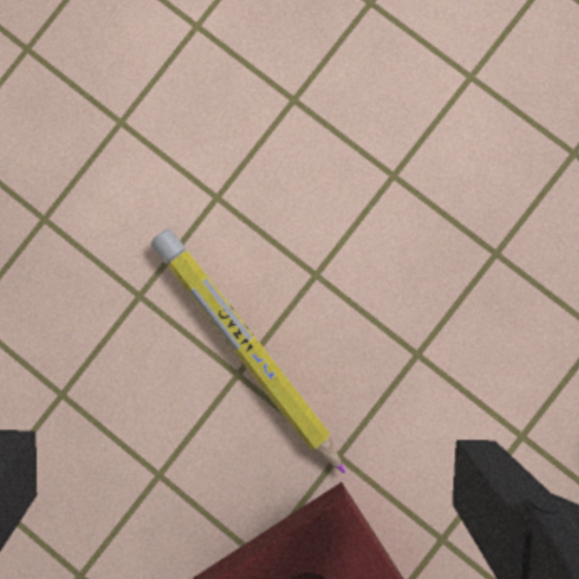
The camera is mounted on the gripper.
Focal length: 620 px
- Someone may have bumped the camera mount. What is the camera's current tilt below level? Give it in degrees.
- 88 deg
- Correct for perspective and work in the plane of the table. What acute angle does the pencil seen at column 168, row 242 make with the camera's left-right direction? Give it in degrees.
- 52 deg
